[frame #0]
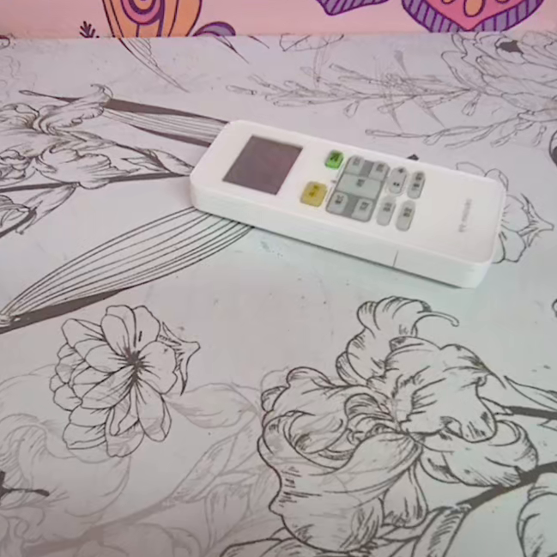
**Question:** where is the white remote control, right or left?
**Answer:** right

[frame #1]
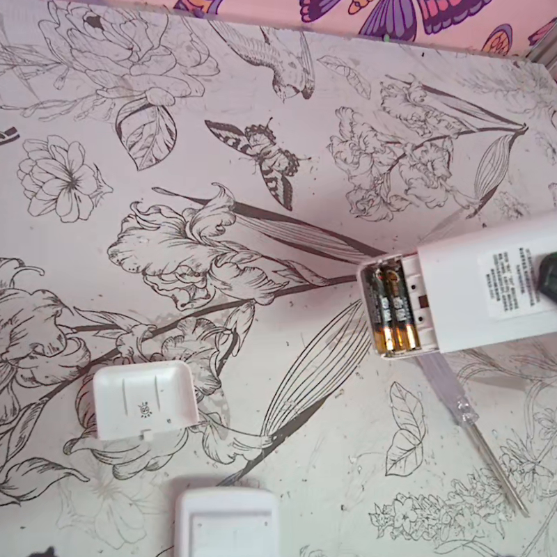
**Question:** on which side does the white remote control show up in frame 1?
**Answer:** right

